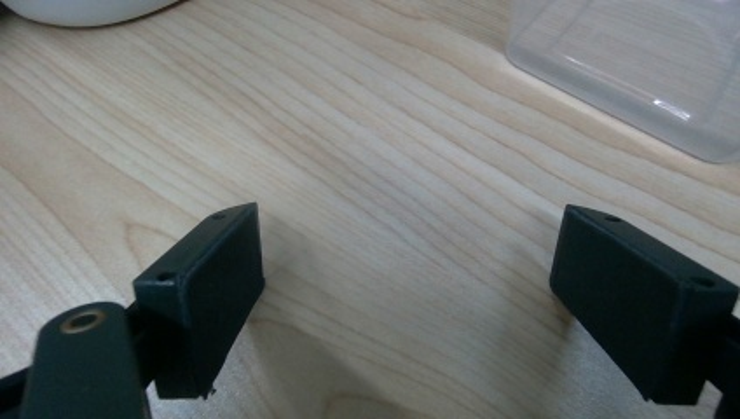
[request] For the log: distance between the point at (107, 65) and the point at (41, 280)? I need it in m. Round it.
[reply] 0.10 m
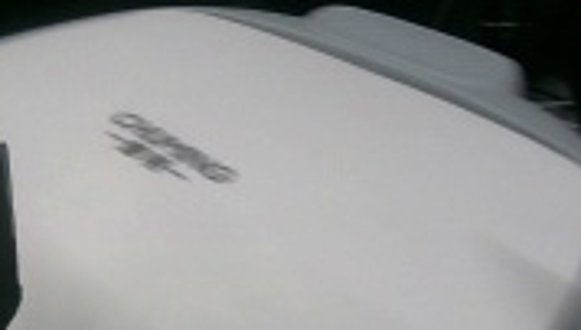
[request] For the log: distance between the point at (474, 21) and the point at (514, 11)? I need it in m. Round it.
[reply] 0.37 m
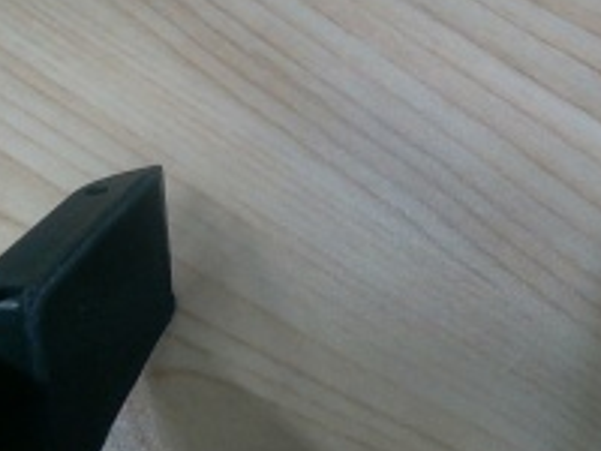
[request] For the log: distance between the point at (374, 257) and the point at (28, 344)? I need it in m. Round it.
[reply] 0.07 m
